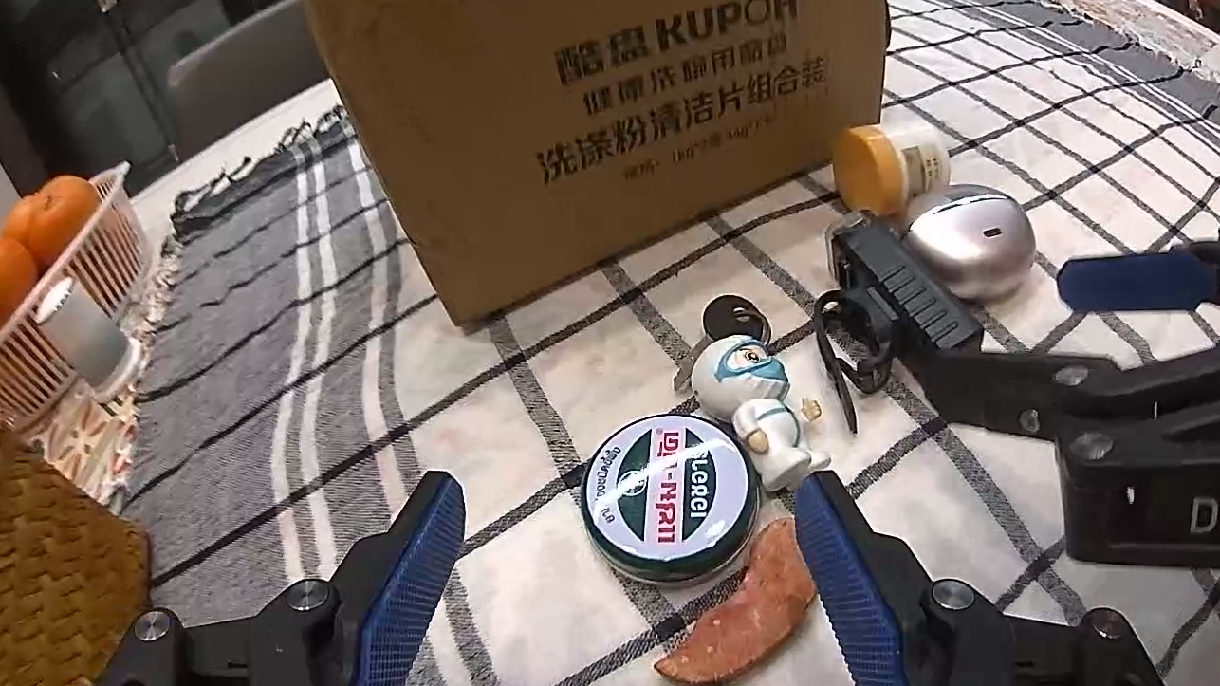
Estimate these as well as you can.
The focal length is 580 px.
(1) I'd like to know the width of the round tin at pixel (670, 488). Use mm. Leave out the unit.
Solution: 47
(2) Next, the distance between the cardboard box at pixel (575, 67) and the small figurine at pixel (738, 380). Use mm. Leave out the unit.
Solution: 114
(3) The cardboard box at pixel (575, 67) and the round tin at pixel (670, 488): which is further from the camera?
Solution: cardboard box
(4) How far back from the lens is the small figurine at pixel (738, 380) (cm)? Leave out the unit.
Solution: 16.5
